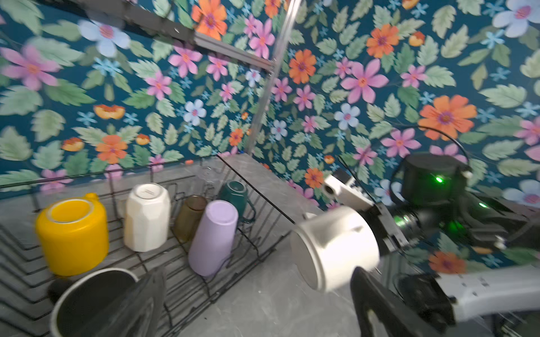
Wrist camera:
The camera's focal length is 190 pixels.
[request] Which object has less sideways clearance from the picture's right border, the lilac tumbler or the white mug at x=334, y=246?
A. the lilac tumbler
B. the white mug
[reply] B
[request] A gripper heading camera-right to come level with the lilac tumbler halts here. Which error is this, overshot or stopped short?
A. overshot
B. stopped short
[reply] A
[request] Which of the white mug at x=334, y=246 or the dark green mug at x=233, y=192 survives longer if the picture is cropped downward from its top?
A. the white mug
B. the dark green mug
[reply] A
[request] Which side of the white mug at x=334, y=246 needs a block so the dark green mug at x=233, y=192 can't slide sideways into it, right or left, from the camera's view?
A. left
B. right
[reply] A
[request] With focus locked on the lilac tumbler, does the white mug at x=334, y=246 sit in front of the focus or behind the focus?
A. in front of the focus
B. behind the focus
[reply] A
